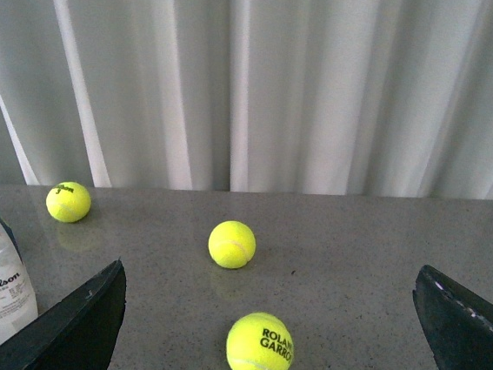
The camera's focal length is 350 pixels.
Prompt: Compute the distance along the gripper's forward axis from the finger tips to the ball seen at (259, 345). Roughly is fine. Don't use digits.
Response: one hundred thirty-four millimetres

